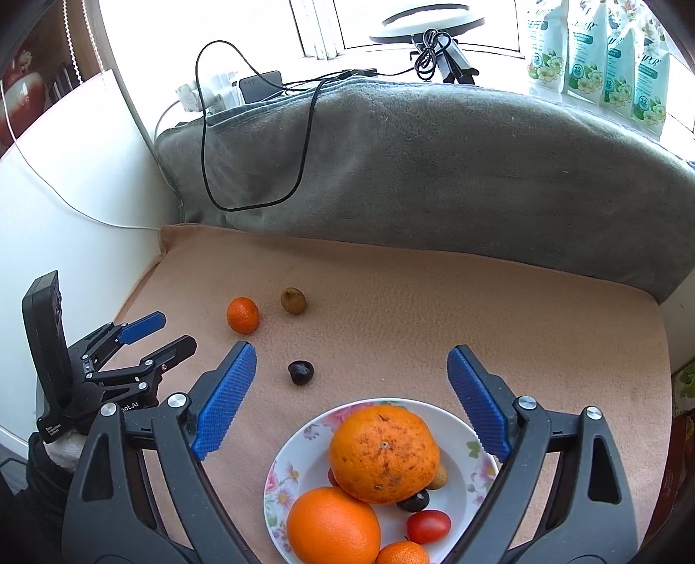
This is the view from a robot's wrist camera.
> At what distance from the camera does the surface at [402, 113] appear?
18.5 centimeters.
> Which of the surface at [150, 241] and the surface at [566, 348] is the camera farther from?
The surface at [150, 241].
> Which lies at the greater depth: the surface at [500, 96] or the surface at [416, 236]?
The surface at [416, 236].
> Estimate the camera's range to the surface at [455, 165].
19.7 centimeters.
> Checking: how far is the surface at [469, 67] from my camera right now?
16.5 centimeters.
> Now find how far the surface at [416, 236] is from the surface at [566, 348].
20.3 centimeters.
> Can you measure the surface at [500, 96] to the surface at [455, 165]?
7.5 centimeters.
> Compute the norm of the vector from the surface at [150, 241] to the surface at [402, 113].
48.1 centimeters.
